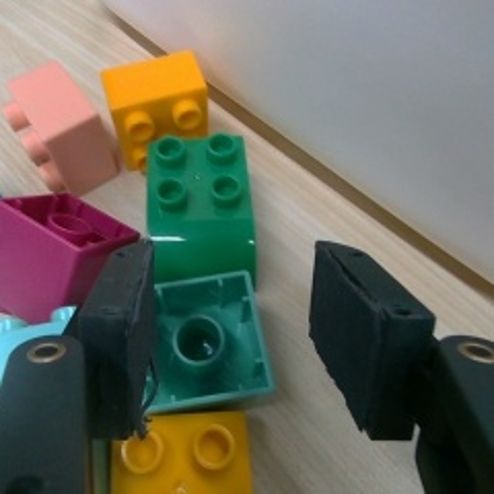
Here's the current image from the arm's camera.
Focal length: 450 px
**Farther one, the pink brick near x=52, y=114 or the magenta brick near x=52, y=241?**
The pink brick.

**open gripper how much for the pink brick near x=52, y=114?**
24 millimetres.

**Compute the real length of the pink brick near x=52, y=114.**
42 millimetres.

